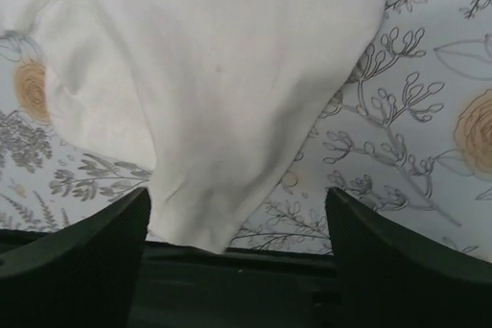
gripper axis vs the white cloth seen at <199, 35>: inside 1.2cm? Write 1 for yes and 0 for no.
0
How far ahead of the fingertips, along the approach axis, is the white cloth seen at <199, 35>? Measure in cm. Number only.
7.9
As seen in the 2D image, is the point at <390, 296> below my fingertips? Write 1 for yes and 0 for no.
1
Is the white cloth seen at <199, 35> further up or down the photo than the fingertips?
up
